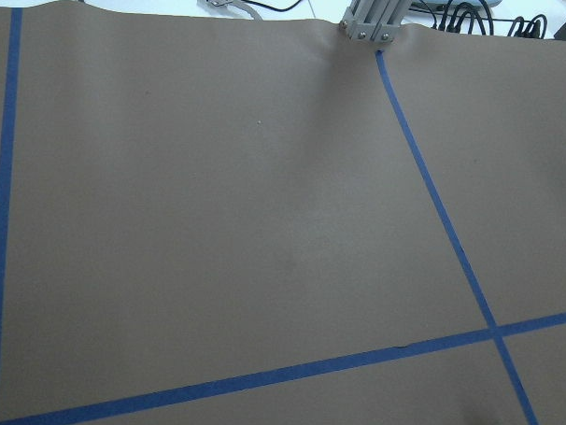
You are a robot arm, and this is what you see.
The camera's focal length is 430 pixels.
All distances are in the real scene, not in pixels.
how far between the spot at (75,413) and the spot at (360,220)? 0.282 metres.
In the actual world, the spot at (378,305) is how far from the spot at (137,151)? 0.256 metres.
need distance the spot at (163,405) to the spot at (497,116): 0.497 metres.
